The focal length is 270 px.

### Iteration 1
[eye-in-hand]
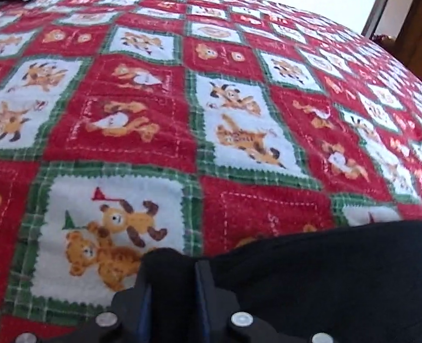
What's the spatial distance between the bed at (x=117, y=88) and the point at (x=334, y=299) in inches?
8.5


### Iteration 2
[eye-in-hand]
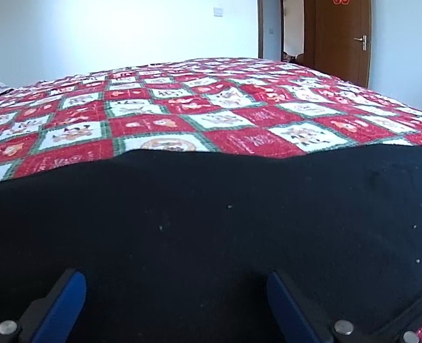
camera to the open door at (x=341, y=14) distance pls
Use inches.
86.3

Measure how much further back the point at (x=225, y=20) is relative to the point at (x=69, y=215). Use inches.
84.5

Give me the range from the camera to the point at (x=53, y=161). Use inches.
8.3


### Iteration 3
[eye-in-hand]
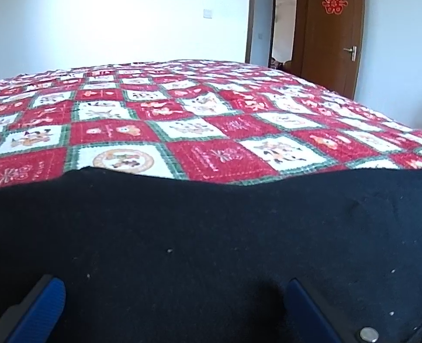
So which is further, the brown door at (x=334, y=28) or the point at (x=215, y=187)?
brown door at (x=334, y=28)

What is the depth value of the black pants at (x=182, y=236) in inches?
4.9


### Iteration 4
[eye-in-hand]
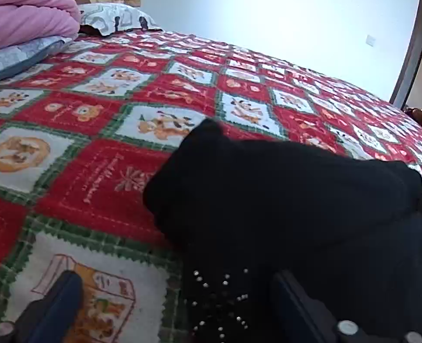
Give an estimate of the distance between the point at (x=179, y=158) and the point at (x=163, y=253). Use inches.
1.9


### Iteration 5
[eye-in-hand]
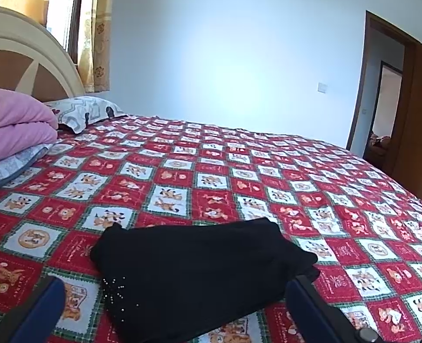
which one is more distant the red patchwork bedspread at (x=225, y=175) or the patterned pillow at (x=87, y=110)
patterned pillow

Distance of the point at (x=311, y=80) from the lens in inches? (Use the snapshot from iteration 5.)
92.9

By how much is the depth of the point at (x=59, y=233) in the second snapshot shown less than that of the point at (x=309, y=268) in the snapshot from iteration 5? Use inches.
9.5

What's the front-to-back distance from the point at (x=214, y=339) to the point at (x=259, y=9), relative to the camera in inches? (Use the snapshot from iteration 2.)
87.9

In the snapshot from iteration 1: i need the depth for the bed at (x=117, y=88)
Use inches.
8.0

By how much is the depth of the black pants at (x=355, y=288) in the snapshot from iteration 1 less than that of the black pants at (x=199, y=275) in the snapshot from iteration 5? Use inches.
6.5

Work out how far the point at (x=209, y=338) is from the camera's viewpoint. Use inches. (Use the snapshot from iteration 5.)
9.5

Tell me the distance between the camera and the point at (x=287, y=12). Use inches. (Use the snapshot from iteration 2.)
156.0

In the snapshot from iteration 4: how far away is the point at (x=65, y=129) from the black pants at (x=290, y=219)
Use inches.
7.4

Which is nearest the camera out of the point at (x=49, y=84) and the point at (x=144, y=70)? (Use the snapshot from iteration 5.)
point at (x=49, y=84)

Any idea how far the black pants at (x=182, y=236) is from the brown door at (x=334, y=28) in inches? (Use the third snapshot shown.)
117.3

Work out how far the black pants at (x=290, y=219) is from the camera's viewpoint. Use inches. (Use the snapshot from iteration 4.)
4.9

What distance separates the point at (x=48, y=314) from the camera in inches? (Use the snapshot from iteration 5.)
2.9

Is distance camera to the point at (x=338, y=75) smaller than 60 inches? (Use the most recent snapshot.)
Nope

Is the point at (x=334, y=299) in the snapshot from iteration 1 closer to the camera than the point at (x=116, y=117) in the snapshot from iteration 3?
Yep

